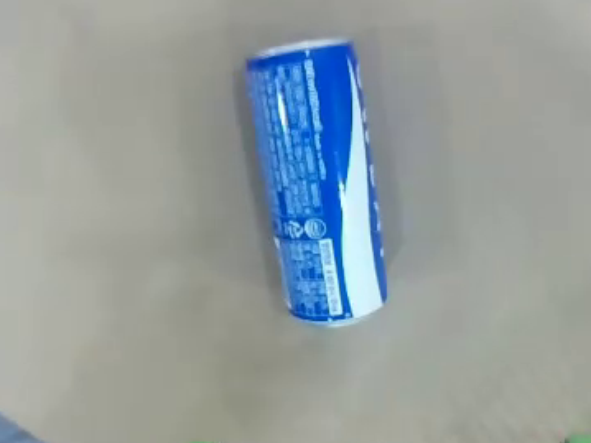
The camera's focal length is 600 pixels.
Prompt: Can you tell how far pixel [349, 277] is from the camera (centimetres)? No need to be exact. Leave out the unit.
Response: 28

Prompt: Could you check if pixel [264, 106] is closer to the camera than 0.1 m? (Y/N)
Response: N

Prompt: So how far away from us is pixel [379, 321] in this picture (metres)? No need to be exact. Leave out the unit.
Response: 0.33

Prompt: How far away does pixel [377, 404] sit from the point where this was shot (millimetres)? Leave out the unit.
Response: 343

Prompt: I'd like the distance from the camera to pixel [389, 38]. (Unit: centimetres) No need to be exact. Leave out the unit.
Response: 29

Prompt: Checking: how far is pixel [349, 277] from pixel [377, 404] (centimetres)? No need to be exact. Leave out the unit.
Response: 11

